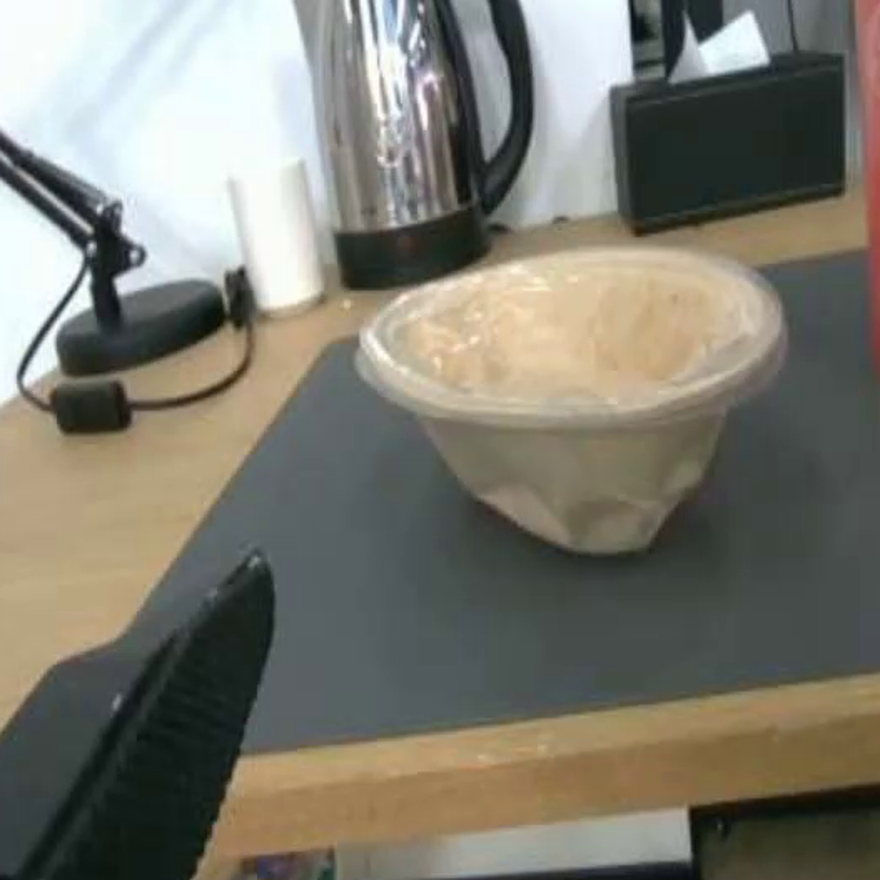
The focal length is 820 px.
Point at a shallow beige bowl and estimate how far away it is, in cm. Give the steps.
Location: (530, 353)
Endpoints: (471, 492), (643, 247)
Span in pixels = √((643 − 471)² + (492 − 247)²) = 299 px
Physical span ≈ 14.1 cm
Distance = focal length × physical span ÷ span in pixels = 820 × 14.1 ÷ 299 = 38.7 cm
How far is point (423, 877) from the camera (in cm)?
124.5
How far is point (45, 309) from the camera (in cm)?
98.6
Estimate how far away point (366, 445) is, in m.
0.46
